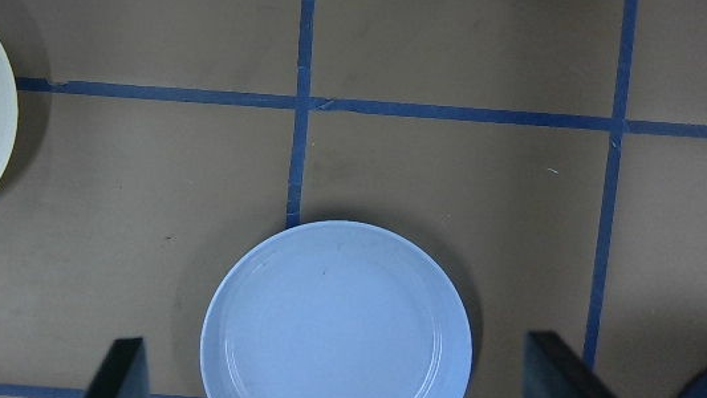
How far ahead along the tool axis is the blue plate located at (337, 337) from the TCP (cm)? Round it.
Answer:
31cm along the approach axis.
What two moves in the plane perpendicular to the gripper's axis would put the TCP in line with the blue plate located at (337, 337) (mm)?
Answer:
Shift 26mm right and 139mm down.
